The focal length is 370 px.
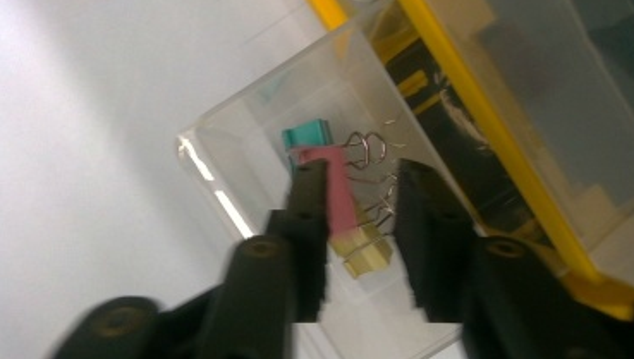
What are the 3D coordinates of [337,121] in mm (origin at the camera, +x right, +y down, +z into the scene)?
(13, -37, 239)

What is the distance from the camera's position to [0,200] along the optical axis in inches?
9.28

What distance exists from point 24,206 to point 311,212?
0.24 meters

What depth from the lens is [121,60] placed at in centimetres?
23.5

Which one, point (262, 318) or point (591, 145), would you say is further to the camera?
point (591, 145)

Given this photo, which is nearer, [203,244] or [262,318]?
[262,318]

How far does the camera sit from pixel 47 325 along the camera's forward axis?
240 millimetres

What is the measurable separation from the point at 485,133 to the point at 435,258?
64 millimetres

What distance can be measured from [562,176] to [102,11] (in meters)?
0.26

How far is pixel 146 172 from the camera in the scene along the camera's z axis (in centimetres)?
23.7

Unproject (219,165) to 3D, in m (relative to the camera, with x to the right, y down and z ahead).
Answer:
(-0.035, -0.005, 0.137)

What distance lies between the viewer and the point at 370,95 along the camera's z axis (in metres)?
0.23

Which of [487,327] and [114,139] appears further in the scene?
[114,139]

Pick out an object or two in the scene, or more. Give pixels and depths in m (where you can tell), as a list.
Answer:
- teal clip (306,136): 0.195 m
- yellow clip (365,253): 0.198 m
- pulled-out clear drawer (253,174)
- pink binder clip (339,196)

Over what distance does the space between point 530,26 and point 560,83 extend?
0.02 metres

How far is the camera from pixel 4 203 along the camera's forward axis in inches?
9.29

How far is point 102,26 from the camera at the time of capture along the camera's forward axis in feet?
0.77

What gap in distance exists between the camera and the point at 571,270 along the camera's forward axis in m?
0.13
